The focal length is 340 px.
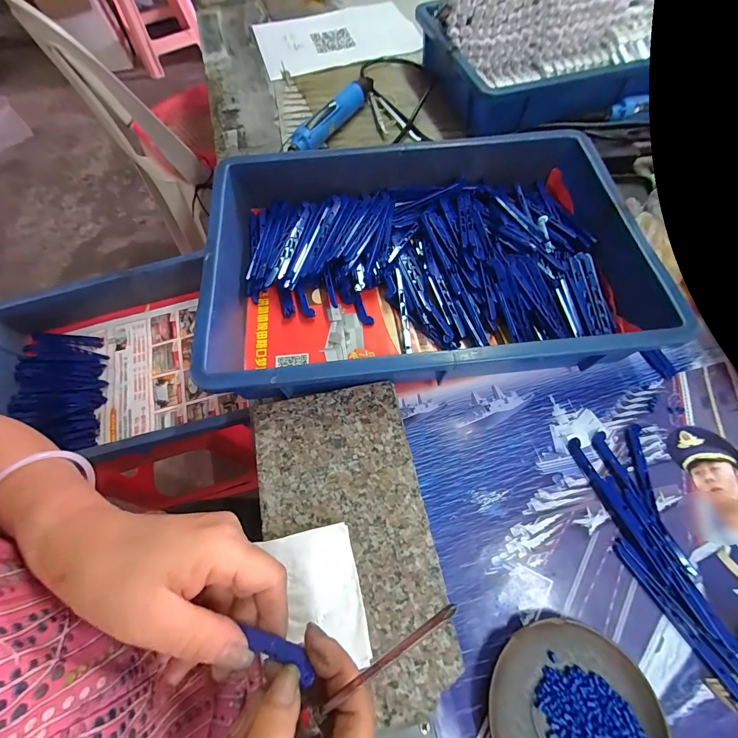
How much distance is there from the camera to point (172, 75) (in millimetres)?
1896

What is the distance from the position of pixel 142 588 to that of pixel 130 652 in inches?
3.25

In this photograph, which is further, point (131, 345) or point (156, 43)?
point (156, 43)

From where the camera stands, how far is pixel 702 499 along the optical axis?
0.991ft

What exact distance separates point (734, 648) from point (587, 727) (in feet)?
0.420

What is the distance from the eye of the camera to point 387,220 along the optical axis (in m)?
0.415

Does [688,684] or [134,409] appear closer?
[688,684]

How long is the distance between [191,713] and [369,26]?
1.011m

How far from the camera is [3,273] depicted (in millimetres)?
1333

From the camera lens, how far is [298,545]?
0.261 metres

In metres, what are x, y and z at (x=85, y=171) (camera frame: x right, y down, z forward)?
(-1.284, -0.896, 1.534)

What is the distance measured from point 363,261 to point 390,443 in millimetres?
214

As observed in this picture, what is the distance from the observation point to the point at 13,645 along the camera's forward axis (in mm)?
158

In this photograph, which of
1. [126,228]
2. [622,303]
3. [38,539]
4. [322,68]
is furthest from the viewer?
[126,228]

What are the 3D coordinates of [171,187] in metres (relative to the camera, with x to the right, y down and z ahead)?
(-0.506, -0.466, 0.869)

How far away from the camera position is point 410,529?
27.3 centimetres

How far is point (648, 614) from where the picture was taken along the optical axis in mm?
269

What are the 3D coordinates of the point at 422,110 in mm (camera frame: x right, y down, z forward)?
(85, -410, 538)

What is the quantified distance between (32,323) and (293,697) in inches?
27.40

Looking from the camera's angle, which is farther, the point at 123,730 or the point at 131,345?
the point at 131,345

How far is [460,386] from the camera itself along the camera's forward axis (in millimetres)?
350

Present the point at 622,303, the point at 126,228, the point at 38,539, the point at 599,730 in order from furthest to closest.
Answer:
the point at 126,228 > the point at 622,303 > the point at 599,730 > the point at 38,539

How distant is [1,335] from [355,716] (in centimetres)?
73.3
